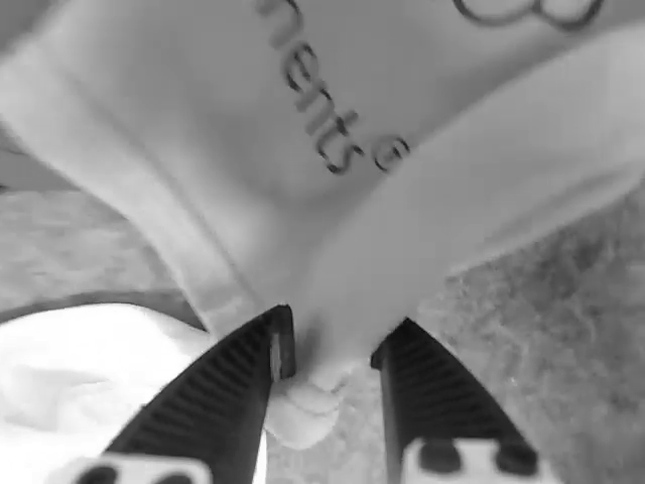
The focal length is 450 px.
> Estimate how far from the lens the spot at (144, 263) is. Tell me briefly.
Estimated at 7in.
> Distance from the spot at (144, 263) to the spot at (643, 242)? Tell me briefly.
It comes to 7in.
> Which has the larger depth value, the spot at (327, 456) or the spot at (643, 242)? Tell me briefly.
Looks like the spot at (327, 456).
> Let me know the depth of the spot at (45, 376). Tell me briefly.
Looks like 7in.
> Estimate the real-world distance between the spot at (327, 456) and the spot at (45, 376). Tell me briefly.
Just about 5in.
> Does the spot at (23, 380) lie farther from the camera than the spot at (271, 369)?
Yes.
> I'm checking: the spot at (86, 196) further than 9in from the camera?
No.
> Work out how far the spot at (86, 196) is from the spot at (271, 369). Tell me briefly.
Close to 4in.
